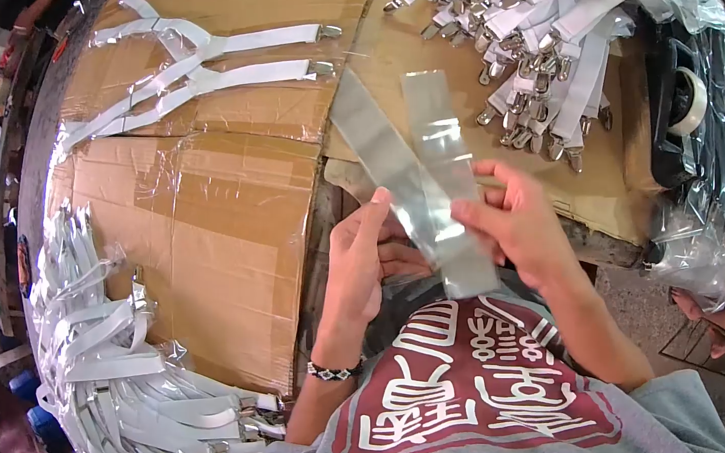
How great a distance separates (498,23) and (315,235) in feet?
1.028

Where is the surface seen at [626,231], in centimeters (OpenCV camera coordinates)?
(33.3, 0.1, 29.8)

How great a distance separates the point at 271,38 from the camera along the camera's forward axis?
0.346m

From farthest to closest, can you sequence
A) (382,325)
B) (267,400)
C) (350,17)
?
1. (382,325)
2. (267,400)
3. (350,17)

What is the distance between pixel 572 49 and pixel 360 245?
30.1 centimetres

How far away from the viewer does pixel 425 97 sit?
1.073ft

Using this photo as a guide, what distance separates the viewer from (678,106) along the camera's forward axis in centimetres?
20.2

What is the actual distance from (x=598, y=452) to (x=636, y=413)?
2.45 inches

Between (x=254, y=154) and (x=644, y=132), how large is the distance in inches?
18.81

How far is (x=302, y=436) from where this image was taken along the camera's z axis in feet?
0.980

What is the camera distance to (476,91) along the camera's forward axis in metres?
0.321

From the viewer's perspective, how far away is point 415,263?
1.111 ft

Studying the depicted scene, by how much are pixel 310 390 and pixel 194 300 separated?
20.7 centimetres

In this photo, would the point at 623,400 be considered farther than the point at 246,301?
No

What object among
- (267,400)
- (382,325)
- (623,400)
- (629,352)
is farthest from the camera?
(382,325)

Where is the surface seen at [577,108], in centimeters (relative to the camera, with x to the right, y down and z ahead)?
(23.1, -13.7, 27.2)

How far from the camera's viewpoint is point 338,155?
34.8 centimetres

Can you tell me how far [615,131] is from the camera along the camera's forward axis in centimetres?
30.1

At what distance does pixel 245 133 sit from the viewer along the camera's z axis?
0.359m

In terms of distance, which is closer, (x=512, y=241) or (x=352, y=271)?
(x=512, y=241)

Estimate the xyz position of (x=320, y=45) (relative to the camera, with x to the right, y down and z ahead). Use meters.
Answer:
(-0.060, -0.219, 0.337)

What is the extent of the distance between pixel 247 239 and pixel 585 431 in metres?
0.404

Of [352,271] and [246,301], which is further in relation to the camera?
[246,301]
